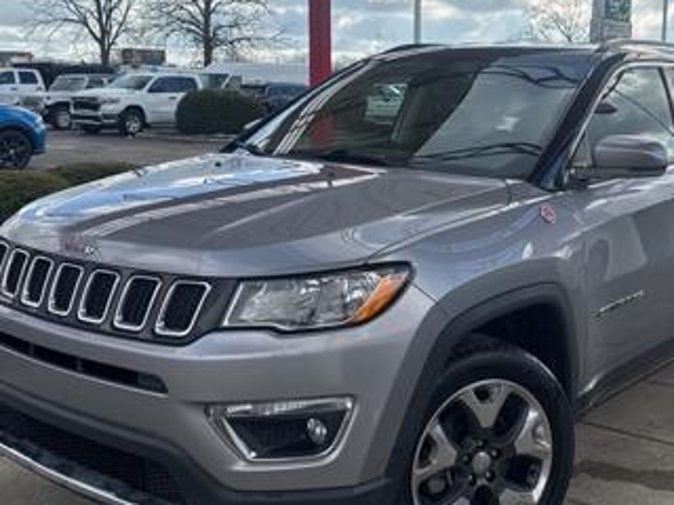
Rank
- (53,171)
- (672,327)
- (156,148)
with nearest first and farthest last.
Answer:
(672,327), (53,171), (156,148)

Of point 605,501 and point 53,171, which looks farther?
point 53,171

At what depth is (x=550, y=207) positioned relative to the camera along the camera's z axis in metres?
3.37

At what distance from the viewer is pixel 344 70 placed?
4.71m

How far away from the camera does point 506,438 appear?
3.20m

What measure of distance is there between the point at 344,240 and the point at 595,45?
1.96 meters

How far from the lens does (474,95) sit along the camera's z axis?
398cm

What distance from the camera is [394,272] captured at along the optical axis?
2804 millimetres

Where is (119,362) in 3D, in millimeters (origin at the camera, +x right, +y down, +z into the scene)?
(-606, 307, 2767)

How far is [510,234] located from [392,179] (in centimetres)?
52

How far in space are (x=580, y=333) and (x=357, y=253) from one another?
1.11 metres

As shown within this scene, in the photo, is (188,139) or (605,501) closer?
(605,501)

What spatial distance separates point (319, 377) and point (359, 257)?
36 cm

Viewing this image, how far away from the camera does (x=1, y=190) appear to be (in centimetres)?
809

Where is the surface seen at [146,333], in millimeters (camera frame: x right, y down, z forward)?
(-530, 224, 2759)

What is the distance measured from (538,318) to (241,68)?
38033 millimetres

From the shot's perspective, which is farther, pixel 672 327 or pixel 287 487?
pixel 672 327

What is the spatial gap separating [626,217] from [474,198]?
82 cm

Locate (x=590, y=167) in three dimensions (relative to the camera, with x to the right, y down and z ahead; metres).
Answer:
(0.95, -0.32, 3.55)

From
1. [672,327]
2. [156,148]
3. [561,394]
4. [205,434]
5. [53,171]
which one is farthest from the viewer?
[156,148]

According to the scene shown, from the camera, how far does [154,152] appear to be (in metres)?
21.7

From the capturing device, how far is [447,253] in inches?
116

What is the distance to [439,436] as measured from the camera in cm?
302
